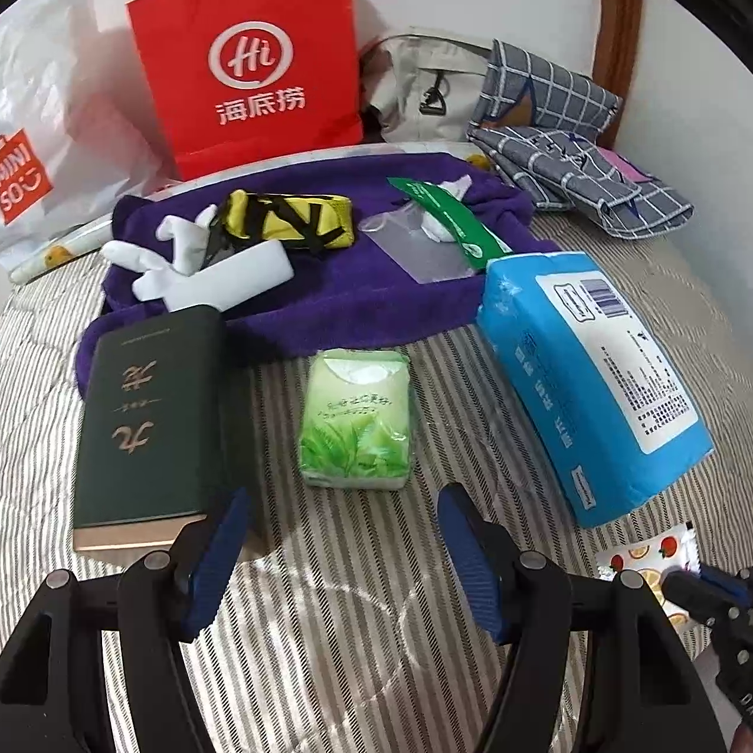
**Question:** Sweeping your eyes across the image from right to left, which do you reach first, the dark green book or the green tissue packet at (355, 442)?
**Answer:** The green tissue packet

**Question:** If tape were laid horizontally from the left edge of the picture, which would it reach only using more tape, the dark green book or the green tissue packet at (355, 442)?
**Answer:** The green tissue packet

